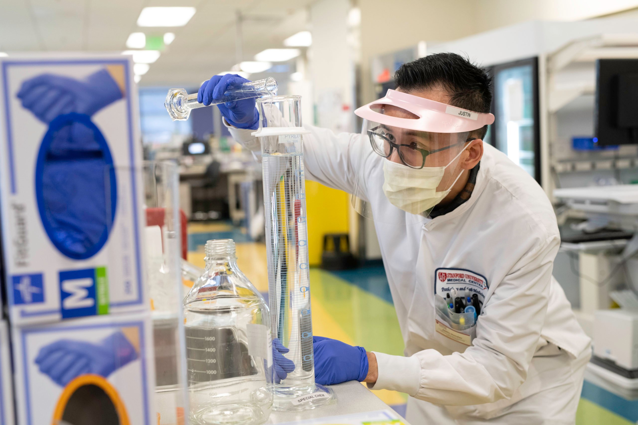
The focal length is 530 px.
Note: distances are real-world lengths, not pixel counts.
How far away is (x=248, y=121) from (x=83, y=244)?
0.79 m

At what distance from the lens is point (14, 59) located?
435 millimetres

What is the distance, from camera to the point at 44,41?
8.34 m

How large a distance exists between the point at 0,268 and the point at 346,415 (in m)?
0.44

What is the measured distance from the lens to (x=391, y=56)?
531 centimetres

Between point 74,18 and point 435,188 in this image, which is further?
point 74,18

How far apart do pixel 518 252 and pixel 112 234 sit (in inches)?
33.6

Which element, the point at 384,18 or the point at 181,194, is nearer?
the point at 384,18

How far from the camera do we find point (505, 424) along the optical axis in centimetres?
124

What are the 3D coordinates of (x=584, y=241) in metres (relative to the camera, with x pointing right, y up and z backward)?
(1.46, -0.16, -2.92)

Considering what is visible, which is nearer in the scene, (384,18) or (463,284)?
(463,284)

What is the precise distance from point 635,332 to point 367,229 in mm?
3429

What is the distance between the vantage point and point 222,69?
11820 mm

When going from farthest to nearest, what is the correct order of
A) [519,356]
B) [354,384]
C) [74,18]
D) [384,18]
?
[74,18], [384,18], [519,356], [354,384]

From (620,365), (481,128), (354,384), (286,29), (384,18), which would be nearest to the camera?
(354,384)

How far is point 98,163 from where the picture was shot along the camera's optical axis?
456 millimetres

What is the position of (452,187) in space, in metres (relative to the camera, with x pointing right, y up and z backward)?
(0.31, 0.06, -1.22)

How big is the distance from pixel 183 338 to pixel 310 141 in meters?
0.99

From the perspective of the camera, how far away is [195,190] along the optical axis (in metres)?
10.4

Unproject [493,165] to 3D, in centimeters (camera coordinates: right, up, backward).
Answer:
(41, 11, -126)

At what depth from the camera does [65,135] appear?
451 mm

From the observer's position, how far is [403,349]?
9.94 ft

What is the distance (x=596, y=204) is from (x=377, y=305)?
1.94 metres
